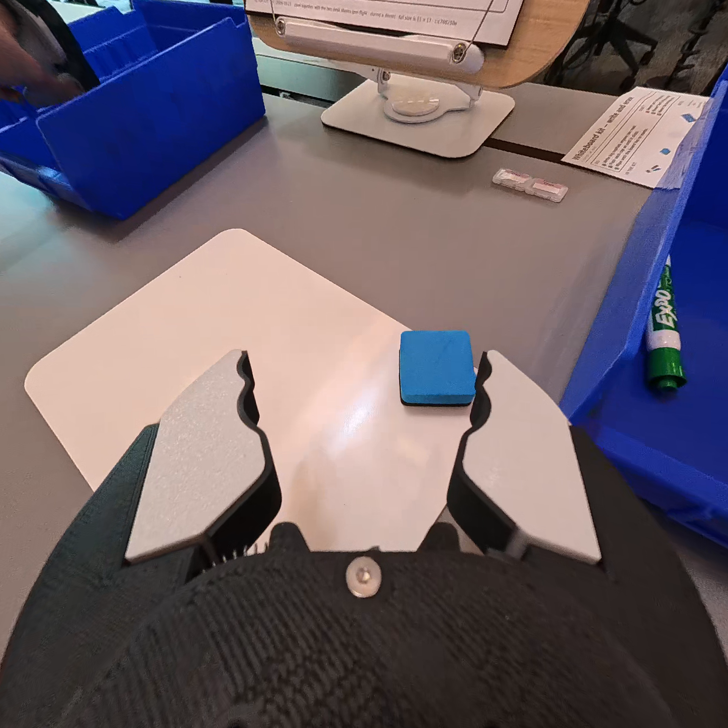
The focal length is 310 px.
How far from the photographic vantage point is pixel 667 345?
0.204 metres

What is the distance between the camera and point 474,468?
0.239 ft

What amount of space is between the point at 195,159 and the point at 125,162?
88 millimetres

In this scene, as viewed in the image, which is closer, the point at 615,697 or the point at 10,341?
the point at 615,697

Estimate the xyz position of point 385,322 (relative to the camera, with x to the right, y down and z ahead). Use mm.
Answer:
(17, -34, 252)

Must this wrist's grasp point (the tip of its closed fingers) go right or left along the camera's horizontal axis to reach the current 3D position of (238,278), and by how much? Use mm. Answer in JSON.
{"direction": "left", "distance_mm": 119}

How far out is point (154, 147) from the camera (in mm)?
340

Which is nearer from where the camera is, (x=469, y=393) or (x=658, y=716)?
(x=658, y=716)

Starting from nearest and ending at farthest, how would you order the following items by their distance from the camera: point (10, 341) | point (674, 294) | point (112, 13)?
1. point (674, 294)
2. point (10, 341)
3. point (112, 13)

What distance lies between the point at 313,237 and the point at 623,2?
3127 mm

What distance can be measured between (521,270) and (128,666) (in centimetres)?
31.0

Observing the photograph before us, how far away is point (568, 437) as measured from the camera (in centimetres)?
8.1

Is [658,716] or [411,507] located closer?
[658,716]

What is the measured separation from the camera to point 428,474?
0.633ft

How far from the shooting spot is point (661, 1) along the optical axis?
220.6 centimetres

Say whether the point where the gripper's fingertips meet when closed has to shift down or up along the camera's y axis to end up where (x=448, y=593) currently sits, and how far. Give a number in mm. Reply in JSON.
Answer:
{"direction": "down", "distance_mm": 44}

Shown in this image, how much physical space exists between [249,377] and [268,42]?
1.386 ft

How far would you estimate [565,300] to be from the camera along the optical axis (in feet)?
0.823

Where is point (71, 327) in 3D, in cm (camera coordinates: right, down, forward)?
(-26.3, -3.3, 27.5)

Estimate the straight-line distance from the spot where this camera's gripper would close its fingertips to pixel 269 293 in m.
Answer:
0.168

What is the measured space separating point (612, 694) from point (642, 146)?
502 millimetres

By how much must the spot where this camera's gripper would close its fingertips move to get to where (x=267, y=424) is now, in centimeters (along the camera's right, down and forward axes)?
(-6.9, 5.1, 7.2)

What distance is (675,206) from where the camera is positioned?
0.493 ft

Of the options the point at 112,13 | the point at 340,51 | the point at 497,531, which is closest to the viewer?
the point at 497,531

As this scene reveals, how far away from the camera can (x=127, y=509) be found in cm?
6.4

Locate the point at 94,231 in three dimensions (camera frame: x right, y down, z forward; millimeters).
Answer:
(-301, -148, 341)
